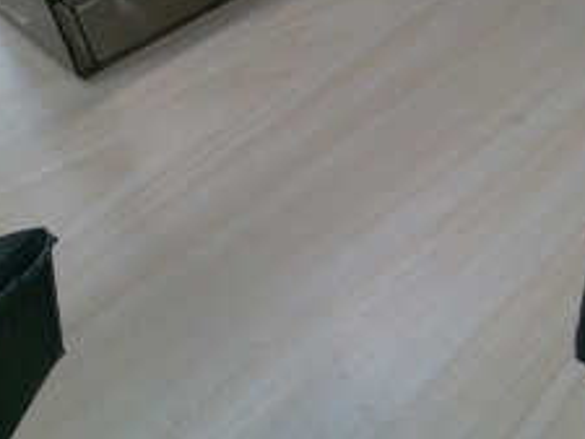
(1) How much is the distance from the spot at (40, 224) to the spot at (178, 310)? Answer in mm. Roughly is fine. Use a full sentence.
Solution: A string stretched from the spot at (40, 224) to the spot at (178, 310) would measure 66 mm.
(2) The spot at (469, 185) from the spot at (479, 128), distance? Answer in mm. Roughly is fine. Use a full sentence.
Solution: The real-world distance between the spot at (469, 185) and the spot at (479, 128) is approximately 30 mm.
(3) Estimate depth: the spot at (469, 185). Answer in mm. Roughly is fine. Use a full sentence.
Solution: From the viewpoint of this photo, the spot at (469, 185) is 191 mm away.
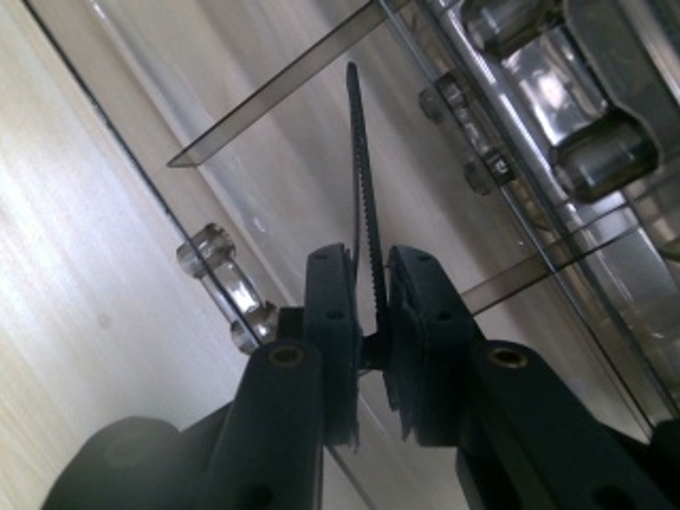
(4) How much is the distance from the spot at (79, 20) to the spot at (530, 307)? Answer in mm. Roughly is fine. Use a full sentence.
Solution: A string stretched from the spot at (79, 20) to the spot at (530, 307) would measure 186 mm.
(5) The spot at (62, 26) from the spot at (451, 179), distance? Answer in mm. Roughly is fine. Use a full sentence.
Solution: The real-world distance between the spot at (62, 26) and the spot at (451, 179) is approximately 147 mm.
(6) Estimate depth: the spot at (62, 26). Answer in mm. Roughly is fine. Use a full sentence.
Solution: From the viewpoint of this photo, the spot at (62, 26) is 161 mm away.
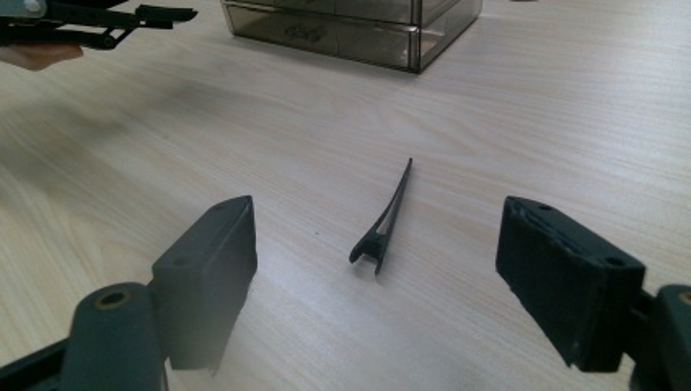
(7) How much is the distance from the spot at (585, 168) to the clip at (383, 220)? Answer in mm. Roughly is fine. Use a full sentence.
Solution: A string stretched from the spot at (585, 168) to the clip at (383, 220) would measure 118 mm.
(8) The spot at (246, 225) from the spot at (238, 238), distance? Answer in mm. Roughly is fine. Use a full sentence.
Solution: The real-world distance between the spot at (246, 225) and the spot at (238, 238) is approximately 6 mm.
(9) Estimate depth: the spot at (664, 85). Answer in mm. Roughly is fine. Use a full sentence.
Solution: From the viewpoint of this photo, the spot at (664, 85) is 238 mm away.
